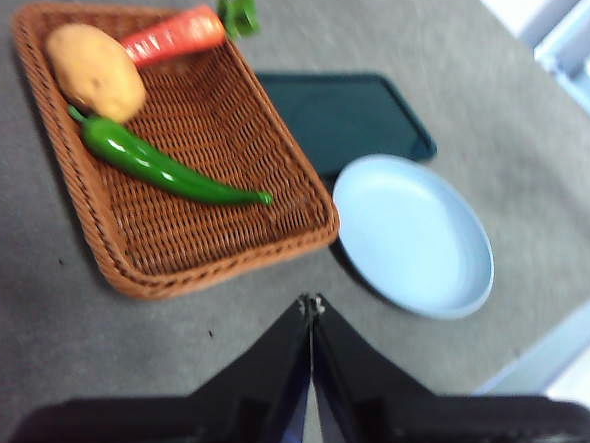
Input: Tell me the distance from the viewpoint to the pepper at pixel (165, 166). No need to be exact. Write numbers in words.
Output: Thirty-eight centimetres.
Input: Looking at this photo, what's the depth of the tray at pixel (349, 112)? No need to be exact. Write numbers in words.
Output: Fifty-seven centimetres.
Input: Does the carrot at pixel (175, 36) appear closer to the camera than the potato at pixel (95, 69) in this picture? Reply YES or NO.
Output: NO.
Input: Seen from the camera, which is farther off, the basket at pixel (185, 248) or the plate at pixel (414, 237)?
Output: The plate.
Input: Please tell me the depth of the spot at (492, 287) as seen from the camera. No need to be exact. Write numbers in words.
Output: Fifty centimetres.
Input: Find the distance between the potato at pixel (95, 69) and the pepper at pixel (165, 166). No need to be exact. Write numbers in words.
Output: Nine centimetres.
